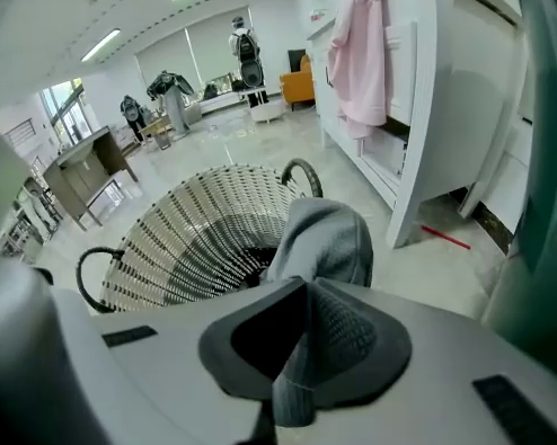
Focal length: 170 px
sensor-to-pixel [240, 168] distance: 358 mm
farther from lens, pixel [442, 100] or pixel [219, 170]: pixel [219, 170]
est. distance pixel [176, 230] to pixel [238, 196]: 172 mm
range pixel [240, 168] to pixel [442, 100]: 442 mm
